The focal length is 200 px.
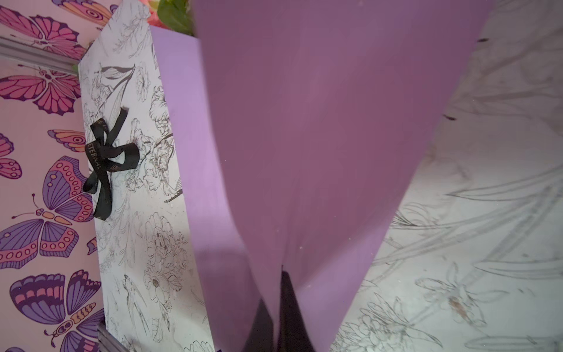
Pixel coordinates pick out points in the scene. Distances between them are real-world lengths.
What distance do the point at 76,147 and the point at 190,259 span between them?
1.913 ft

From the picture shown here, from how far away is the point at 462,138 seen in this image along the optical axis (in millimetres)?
129

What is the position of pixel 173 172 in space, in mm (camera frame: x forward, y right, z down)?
(320, -166, 1)

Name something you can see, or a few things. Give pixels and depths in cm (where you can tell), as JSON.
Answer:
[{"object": "lilac sheet", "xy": [320, 137]}, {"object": "black ribbon", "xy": [104, 159], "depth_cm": 45.8}]

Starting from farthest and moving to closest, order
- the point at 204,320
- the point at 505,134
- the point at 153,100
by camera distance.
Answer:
the point at 153,100 → the point at 204,320 → the point at 505,134

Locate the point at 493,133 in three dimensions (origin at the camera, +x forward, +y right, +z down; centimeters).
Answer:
(12.2, 13.4, -2.2)

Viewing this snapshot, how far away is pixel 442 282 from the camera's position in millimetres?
139

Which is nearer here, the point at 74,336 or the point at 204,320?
the point at 204,320

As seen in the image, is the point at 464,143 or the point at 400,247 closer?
the point at 464,143

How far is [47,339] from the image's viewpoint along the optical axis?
510mm

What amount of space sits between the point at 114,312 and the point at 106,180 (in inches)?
12.80

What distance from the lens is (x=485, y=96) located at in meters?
0.123

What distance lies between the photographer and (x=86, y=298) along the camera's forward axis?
578mm

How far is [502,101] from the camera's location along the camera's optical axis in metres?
0.119

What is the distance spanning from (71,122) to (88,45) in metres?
0.215

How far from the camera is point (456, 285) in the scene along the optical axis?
5.33 inches

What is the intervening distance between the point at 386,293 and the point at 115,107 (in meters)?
0.566

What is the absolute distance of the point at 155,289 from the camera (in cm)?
37.7
